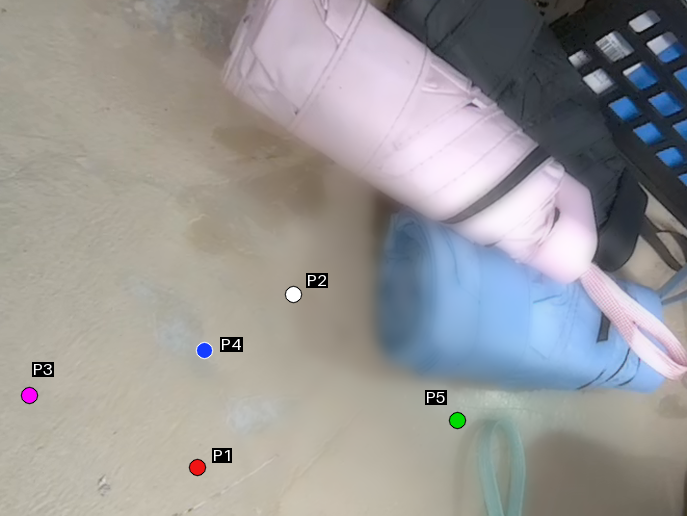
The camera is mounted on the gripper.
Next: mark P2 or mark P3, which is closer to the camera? Mark P3
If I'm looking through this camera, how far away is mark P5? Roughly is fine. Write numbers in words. Twelve inches
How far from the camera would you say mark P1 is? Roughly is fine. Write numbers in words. Ten inches
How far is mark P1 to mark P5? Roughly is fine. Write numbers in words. Four inches
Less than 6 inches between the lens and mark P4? No
